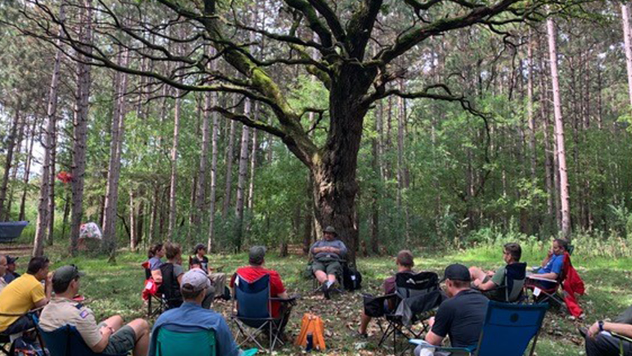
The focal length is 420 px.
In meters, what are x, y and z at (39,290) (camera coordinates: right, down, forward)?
(-2.63, 1.07, 3.99)

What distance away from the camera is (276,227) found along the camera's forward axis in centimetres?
1710

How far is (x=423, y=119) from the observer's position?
2508 cm

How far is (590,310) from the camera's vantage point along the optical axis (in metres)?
6.27

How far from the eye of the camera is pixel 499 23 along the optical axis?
7.90 metres

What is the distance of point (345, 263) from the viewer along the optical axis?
7.55m

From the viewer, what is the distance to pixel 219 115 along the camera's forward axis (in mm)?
22286

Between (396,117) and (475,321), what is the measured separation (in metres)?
23.9

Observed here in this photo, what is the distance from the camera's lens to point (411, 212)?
20780 millimetres

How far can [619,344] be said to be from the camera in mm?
3173

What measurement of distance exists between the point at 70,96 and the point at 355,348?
78.4 ft

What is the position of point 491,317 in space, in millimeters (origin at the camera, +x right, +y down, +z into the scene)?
(1203, 953, 2855)

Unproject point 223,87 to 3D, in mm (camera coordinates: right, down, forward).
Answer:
(-1780, -1744, 8021)

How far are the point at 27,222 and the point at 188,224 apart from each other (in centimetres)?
1166

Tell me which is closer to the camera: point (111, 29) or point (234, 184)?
point (111, 29)

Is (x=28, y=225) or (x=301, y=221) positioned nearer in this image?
(x=301, y=221)

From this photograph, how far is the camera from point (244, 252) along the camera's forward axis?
51.0 feet

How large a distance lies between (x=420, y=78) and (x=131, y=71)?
60.7 feet

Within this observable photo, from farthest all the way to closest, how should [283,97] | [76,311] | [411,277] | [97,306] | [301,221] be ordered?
[301,221], [283,97], [97,306], [411,277], [76,311]

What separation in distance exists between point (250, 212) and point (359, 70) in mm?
9862

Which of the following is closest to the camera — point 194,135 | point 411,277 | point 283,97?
point 411,277

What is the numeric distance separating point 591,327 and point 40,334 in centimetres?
435

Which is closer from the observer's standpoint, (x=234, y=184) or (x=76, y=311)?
(x=76, y=311)
